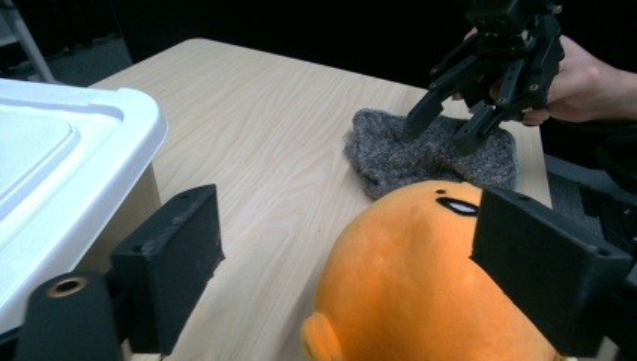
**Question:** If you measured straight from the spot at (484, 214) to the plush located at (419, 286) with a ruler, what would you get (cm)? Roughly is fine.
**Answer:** 7

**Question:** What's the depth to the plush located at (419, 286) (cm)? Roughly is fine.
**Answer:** 15

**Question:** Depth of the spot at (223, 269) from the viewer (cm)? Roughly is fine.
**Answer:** 26

